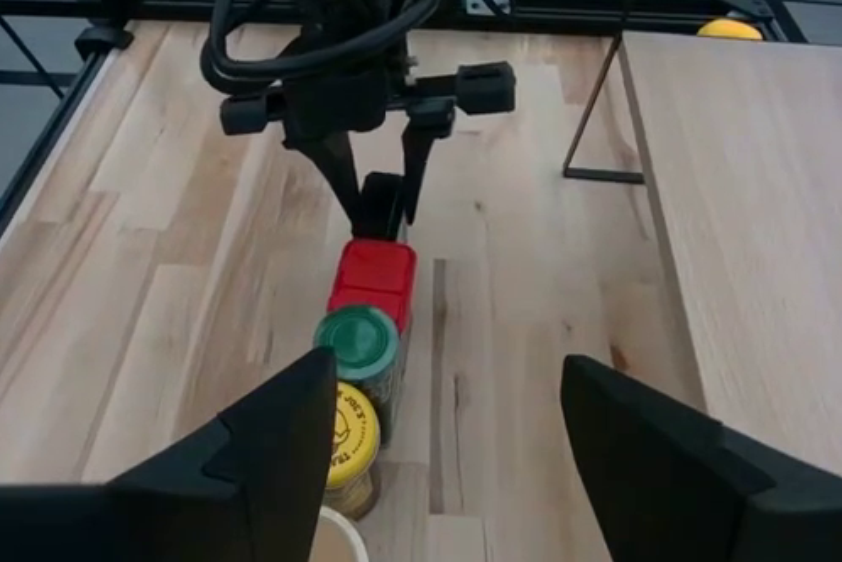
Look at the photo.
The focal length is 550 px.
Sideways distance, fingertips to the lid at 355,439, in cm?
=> Roughly 3.2 centimeters left for the lid at 355,439.
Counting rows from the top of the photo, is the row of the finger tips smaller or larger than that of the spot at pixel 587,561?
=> The row number is smaller for the finger tips.
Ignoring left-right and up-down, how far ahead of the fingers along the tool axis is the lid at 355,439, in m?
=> Looks like 0.116 meters.
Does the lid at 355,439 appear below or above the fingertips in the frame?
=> The lid at 355,439 appears below the fingertips in the frame.
